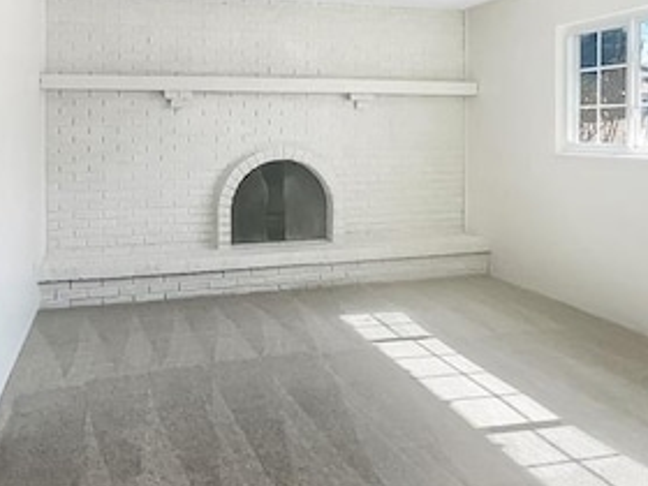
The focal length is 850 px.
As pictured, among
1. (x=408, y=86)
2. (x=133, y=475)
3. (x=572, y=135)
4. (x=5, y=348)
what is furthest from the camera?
(x=408, y=86)

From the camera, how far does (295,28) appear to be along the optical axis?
6.99 m

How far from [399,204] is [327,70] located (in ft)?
4.16

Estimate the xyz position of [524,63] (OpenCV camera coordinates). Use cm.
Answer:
(151, -136, 626)

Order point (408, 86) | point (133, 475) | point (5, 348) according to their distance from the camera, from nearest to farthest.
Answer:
point (133, 475) < point (5, 348) < point (408, 86)

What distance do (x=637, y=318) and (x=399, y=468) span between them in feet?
8.07

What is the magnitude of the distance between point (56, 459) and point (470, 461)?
1549mm

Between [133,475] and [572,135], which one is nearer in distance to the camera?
[133,475]

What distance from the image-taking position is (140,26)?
22.1ft

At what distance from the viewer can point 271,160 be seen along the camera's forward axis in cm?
702

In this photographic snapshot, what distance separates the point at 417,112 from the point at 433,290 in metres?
1.67

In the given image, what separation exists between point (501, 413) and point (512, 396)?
245 millimetres

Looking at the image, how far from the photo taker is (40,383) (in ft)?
14.5

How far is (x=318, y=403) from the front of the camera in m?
3.92

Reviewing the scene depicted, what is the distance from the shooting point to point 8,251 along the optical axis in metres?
4.59

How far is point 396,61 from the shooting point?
7.17 meters

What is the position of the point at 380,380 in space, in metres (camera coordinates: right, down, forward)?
(0.29, 0.69, 4.25)

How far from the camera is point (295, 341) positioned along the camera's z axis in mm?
5100

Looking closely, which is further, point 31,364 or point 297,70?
point 297,70

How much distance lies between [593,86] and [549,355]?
2037 mm

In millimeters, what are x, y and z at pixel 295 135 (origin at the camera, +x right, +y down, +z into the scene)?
(-210, -875, 7042)

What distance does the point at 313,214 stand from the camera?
23.7 ft

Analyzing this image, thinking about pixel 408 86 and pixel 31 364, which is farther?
pixel 408 86
